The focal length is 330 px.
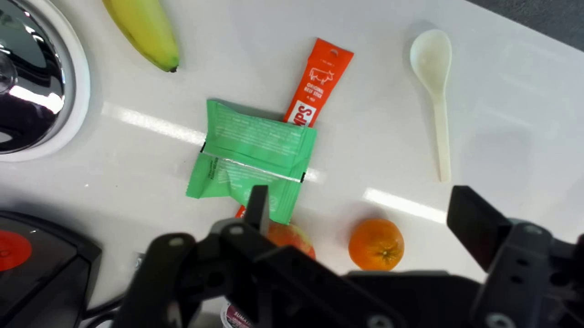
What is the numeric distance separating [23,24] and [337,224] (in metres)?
0.316

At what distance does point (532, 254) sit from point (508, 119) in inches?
10.75

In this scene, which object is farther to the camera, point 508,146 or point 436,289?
point 508,146

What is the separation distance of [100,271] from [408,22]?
1.252 feet

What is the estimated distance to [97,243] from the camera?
1.099 ft

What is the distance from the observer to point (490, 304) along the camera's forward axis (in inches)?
2.93

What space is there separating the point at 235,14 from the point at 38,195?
0.250m

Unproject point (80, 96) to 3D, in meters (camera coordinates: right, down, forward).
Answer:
(-0.178, -0.058, 0.280)

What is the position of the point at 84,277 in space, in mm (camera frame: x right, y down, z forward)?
(-187, 100, 300)

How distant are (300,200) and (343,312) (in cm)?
26.2

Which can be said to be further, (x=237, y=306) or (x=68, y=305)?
(x=68, y=305)

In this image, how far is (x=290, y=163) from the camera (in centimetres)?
29.6

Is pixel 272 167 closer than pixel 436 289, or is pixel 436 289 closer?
pixel 436 289

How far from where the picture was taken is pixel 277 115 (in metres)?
0.308

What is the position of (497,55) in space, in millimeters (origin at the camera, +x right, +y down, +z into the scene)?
(185, -100, 304)

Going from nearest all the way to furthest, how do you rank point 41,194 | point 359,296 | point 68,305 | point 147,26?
point 359,296 < point 147,26 < point 68,305 < point 41,194

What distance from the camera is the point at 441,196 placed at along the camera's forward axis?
1.118 ft

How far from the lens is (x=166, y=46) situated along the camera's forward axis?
10.42 inches

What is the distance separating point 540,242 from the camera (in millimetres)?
110

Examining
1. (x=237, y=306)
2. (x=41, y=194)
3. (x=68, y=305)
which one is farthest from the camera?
(x=41, y=194)

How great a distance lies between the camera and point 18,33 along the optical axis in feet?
0.845

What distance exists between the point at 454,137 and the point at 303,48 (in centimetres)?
16.9

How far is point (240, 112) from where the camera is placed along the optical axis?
1.001 feet
